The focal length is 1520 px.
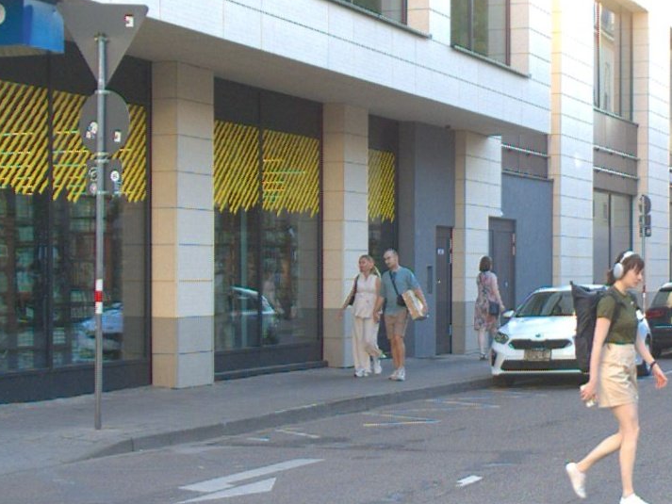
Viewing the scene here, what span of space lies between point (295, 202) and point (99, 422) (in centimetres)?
703

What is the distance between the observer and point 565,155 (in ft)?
109

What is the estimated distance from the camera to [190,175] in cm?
1892

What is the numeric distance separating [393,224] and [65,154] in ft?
30.8

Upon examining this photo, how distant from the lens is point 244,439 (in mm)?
15581

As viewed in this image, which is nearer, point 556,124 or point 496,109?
point 496,109

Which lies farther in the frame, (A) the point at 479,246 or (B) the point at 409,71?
(A) the point at 479,246

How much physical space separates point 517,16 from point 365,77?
24.9ft

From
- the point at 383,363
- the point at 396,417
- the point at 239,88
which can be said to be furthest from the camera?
the point at 383,363

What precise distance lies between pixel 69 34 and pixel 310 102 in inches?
301

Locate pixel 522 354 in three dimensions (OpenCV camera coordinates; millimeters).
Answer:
(2693, 1407, 21815)

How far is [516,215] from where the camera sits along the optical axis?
30467 millimetres

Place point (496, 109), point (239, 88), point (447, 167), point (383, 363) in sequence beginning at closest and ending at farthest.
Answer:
point (239, 88) < point (383, 363) < point (496, 109) < point (447, 167)

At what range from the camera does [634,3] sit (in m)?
38.8

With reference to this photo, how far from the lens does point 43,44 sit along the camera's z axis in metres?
14.3

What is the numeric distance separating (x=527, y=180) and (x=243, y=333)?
802 centimetres

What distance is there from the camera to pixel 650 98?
40667 millimetres

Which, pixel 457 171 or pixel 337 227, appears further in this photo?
pixel 457 171

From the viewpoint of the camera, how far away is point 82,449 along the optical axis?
540 inches

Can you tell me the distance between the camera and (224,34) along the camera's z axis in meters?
16.9

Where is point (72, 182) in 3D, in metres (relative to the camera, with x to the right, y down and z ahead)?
(-2.91, -0.74, 17.39)

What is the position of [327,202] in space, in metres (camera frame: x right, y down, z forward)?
(-0.12, -0.72, 23.29)

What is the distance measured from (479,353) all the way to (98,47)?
14.7 m
